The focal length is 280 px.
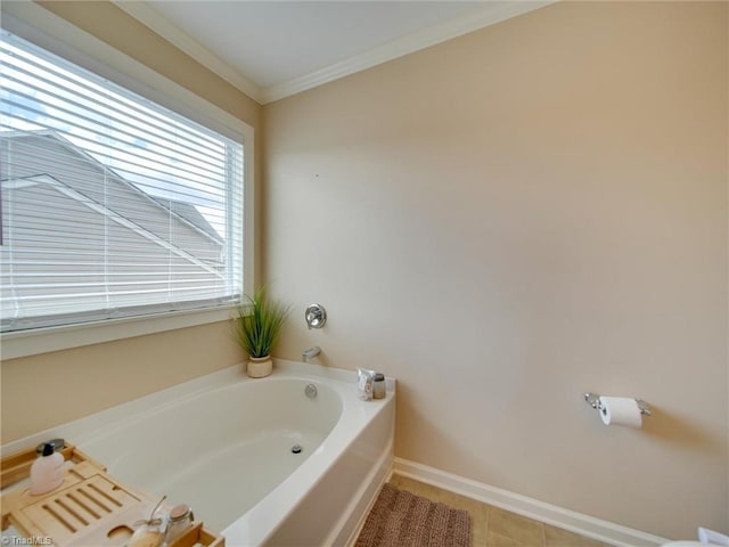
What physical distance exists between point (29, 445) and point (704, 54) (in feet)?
9.90

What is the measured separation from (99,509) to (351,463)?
0.84 meters

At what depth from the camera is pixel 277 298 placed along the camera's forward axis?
204 centimetres

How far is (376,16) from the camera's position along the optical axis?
1.43 meters

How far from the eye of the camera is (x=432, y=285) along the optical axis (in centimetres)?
156

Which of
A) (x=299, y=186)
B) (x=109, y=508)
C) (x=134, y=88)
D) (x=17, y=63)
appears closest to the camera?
(x=109, y=508)

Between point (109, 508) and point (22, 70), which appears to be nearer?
point (109, 508)

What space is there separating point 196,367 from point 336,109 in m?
1.83

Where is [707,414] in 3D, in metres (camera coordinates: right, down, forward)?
(1.37, 0.56, 1.11)

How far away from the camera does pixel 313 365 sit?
1916 millimetres

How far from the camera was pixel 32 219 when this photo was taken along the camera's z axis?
106 cm

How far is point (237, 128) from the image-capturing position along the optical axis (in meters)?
1.89

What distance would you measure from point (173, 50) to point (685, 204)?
8.36 ft

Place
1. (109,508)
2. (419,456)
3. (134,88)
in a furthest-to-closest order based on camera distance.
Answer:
(419,456) > (134,88) > (109,508)

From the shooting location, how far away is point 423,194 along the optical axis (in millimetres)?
1573

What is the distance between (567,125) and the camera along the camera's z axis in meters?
1.28

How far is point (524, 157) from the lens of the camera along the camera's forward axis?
1.36m

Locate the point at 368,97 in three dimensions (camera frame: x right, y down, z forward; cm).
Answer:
(2, -109, 172)

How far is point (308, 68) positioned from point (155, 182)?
1182 mm

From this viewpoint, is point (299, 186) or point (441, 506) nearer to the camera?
point (441, 506)

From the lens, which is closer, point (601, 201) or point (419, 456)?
point (601, 201)

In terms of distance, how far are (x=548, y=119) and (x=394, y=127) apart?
2.55ft

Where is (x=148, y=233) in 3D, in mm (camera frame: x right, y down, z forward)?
(-1107, -207, 1424)
